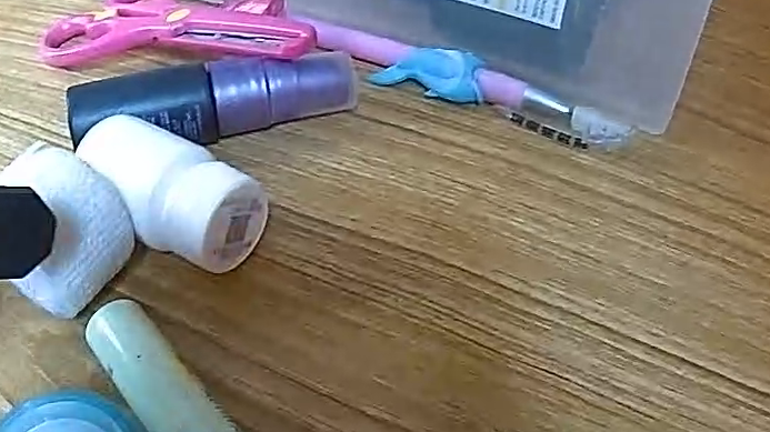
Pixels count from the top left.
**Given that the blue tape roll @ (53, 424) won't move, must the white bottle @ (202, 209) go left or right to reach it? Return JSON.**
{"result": "left"}

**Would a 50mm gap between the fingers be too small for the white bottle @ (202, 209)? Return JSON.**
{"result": false}

